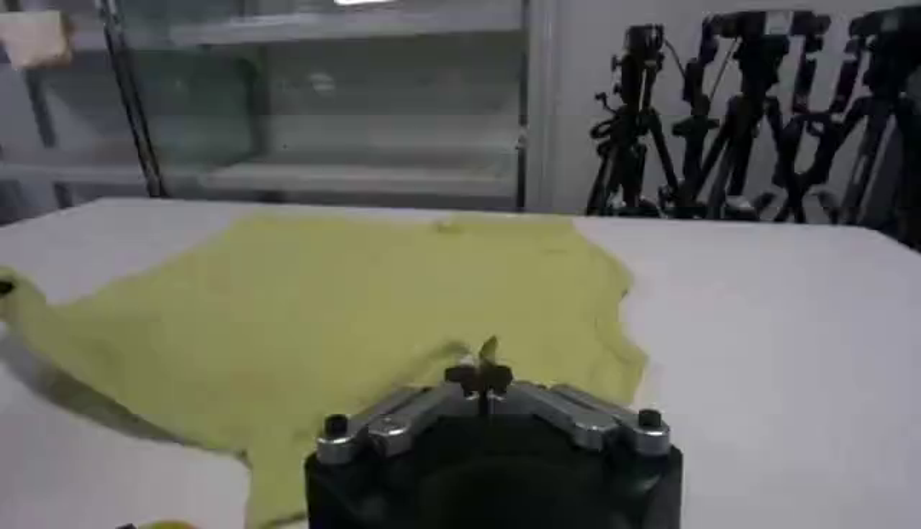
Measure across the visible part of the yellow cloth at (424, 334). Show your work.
True span ≈ 40.5 cm
Edge pixels: (117, 401), (625, 292)
Apparent span = √((625 - 117)² + (401 - 292)²) = 520 px
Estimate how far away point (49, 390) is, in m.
0.335
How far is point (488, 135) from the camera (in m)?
1.443
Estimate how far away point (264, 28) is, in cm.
111.4
